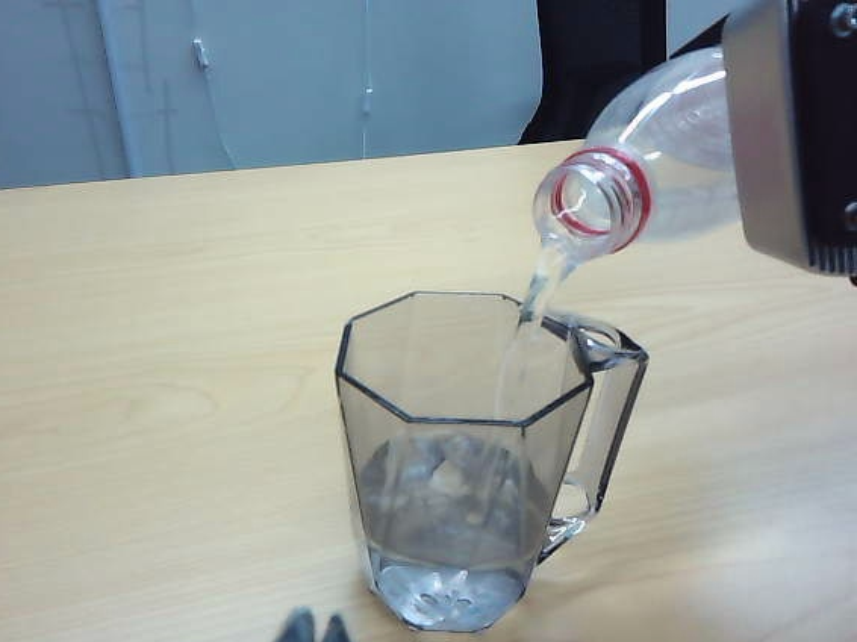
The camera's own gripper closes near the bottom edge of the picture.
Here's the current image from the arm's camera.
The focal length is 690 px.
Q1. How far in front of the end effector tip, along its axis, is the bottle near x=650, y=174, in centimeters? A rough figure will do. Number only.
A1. 14

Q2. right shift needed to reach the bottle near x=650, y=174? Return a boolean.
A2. true

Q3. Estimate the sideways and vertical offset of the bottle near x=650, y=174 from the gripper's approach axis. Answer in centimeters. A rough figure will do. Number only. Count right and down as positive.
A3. (9, -3)

